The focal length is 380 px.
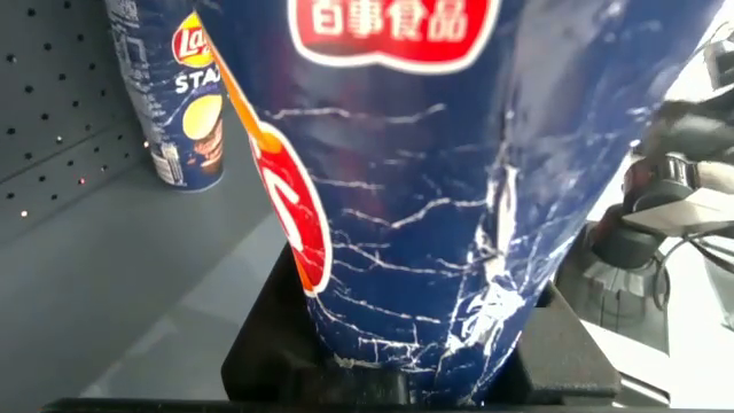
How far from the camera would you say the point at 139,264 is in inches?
13.04

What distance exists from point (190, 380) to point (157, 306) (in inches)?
2.79

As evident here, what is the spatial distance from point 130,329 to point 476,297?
32.3cm

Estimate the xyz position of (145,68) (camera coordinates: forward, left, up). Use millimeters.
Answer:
(282, 169, 107)

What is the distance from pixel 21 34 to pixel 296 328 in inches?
12.68

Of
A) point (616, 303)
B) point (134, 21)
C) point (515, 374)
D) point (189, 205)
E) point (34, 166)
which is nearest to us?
point (515, 374)

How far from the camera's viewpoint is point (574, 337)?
0.08m

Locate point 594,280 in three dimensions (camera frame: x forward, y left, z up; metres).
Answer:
(0.497, -0.299, -0.093)

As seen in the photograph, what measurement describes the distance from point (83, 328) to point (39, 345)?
27 millimetres

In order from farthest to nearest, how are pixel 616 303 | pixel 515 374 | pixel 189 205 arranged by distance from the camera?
1. pixel 616 303
2. pixel 189 205
3. pixel 515 374

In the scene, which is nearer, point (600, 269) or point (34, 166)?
point (34, 166)

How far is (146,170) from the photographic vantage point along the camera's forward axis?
0.40 metres

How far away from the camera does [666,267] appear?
50.3cm

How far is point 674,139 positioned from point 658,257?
0.18m

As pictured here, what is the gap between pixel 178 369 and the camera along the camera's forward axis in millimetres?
281

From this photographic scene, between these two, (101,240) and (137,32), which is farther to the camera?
(101,240)

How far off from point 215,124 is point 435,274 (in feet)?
1.14

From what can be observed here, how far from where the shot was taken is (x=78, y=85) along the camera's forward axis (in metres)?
0.31

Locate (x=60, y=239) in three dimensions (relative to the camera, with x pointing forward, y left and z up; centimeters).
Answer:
(33.0, 27.3, -2.5)

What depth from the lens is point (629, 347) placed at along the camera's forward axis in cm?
42.9

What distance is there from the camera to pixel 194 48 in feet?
0.93

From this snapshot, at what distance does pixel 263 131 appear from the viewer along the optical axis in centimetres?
4.8

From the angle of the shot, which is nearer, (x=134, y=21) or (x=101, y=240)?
(x=134, y=21)
